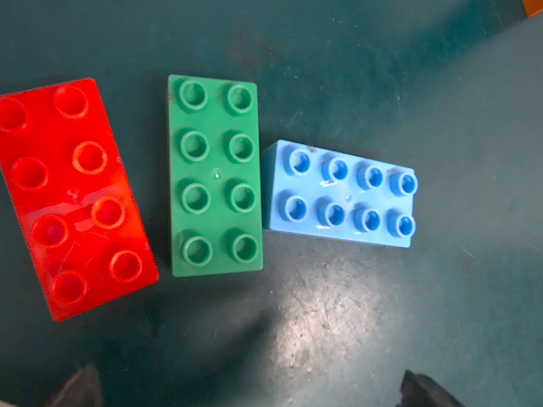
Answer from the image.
[INFO] the green brick seen at (213,108) - width (metres): 0.030
[INFO] 3D distance between the green brick seen at (213,108) and the light blue brick seen at (332,194) (metres): 0.052
[INFO] the green brick seen at (213,108) actual length (metres): 0.061
[INFO] the green brick seen at (213,108) range from camera (metres): 0.107
[INFO] range to the light blue brick seen at (332,194) (metres): 0.120
